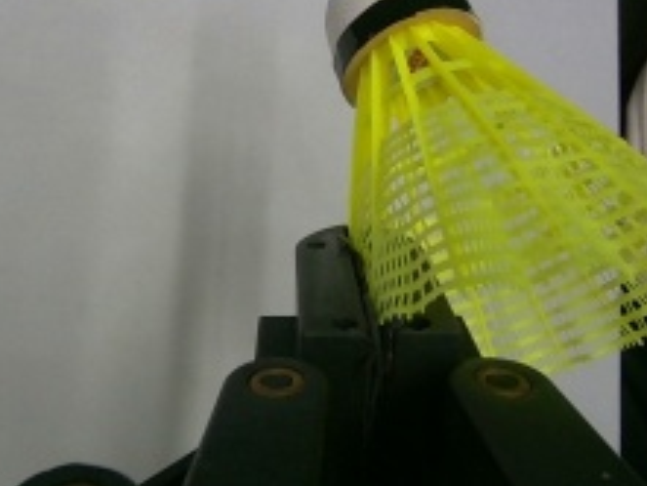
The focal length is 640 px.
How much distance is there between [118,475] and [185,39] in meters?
0.185

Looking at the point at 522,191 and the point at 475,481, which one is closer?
the point at 475,481

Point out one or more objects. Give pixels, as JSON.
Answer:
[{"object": "mesh skirt", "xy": [534, 241]}]

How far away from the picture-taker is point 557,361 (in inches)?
3.79

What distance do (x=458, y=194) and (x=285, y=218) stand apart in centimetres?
12.9

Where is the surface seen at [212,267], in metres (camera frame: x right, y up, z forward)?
(-0.037, -0.008, 0.210)

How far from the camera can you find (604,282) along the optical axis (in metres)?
0.089

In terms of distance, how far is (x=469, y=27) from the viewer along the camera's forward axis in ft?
0.324

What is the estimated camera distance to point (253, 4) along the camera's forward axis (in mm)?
223

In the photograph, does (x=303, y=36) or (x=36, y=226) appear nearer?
(x=36, y=226)

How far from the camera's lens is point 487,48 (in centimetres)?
9.6

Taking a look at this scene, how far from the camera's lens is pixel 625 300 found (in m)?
0.089

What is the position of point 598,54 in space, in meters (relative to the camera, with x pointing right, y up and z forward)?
(0.100, 0.069, 0.238)

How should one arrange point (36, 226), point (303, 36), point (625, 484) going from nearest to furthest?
point (625, 484)
point (36, 226)
point (303, 36)

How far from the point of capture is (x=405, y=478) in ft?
0.276

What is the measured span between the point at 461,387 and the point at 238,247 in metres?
0.146

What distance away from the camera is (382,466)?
0.276 ft

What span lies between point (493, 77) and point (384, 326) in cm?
4.0
